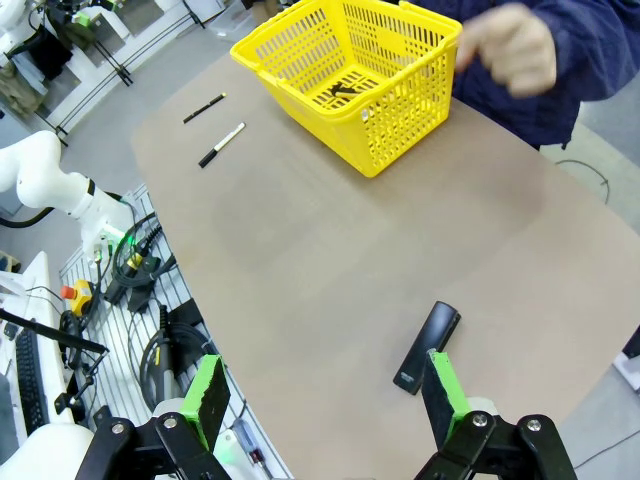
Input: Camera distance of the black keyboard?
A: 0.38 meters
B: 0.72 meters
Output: B
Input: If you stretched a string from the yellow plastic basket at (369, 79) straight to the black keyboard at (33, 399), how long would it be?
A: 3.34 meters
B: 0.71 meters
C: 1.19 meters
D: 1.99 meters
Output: C
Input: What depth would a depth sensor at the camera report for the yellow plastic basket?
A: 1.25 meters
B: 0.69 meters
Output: B
